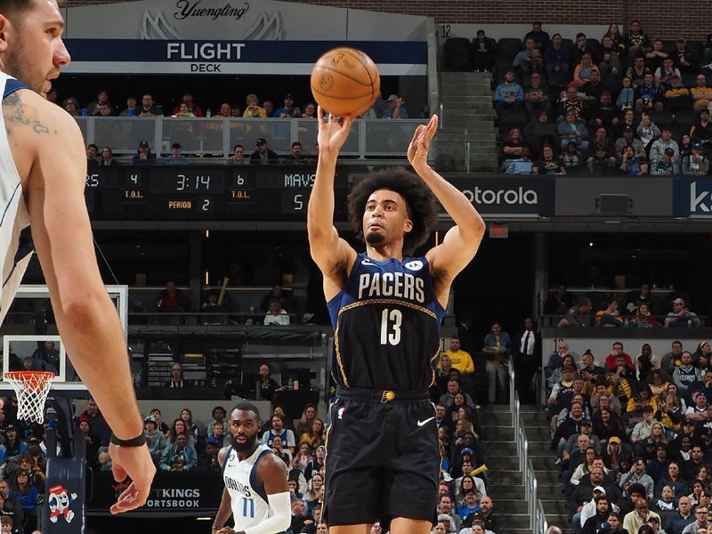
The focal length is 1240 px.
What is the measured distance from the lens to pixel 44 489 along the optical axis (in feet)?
60.3

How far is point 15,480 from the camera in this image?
18141 millimetres

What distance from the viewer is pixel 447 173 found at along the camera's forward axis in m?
24.4

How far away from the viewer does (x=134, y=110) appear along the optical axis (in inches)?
1011

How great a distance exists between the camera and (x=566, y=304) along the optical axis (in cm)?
2562

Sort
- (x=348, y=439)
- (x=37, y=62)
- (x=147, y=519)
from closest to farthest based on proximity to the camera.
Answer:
(x=37, y=62)
(x=348, y=439)
(x=147, y=519)

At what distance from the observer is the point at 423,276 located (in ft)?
22.3

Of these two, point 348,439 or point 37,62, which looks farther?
point 348,439

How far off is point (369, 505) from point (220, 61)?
22931 mm

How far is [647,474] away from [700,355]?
4.63m

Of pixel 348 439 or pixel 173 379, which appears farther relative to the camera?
pixel 173 379

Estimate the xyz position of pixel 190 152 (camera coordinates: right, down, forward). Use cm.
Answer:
(-323, -223, 2420)

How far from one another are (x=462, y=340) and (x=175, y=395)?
5.53 metres

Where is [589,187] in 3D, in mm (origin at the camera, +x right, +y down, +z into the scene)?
(4534, -1546, 24141)

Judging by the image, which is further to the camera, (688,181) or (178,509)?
(688,181)

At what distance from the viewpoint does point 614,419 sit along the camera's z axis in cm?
1947

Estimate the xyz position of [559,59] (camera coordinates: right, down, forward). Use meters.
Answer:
(4.53, -4.63, 27.69)

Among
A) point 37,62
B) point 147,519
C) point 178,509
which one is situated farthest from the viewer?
point 147,519

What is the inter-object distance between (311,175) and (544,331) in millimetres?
5489

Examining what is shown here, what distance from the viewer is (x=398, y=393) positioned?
654 cm

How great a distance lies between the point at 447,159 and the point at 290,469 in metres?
8.91

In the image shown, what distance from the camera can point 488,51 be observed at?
95.2 ft

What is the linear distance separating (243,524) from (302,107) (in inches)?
824
